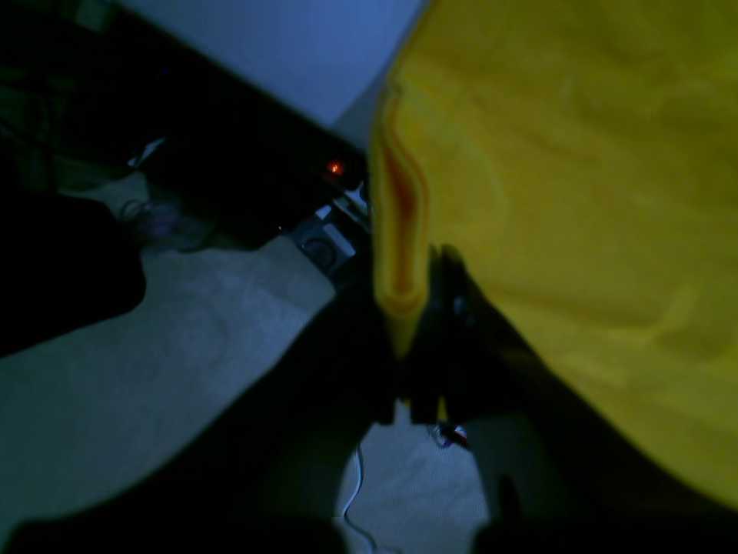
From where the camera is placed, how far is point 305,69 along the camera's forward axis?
0.451ft

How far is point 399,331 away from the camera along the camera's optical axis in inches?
3.54

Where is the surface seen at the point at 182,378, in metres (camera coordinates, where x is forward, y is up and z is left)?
(0.894, -0.207, 0.376)

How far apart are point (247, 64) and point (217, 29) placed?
0.014 metres

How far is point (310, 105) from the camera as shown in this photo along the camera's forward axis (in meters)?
0.139

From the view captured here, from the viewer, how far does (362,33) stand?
0.436 feet

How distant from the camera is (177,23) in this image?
138mm

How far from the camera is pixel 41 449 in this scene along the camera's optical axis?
96.4cm

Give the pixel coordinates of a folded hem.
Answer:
[398,223]

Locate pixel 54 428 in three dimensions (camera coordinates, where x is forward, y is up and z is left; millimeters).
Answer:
(950, -323, 663)

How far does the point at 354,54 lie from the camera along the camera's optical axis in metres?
0.135

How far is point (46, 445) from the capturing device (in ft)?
3.149

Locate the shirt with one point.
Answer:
[651, 231]
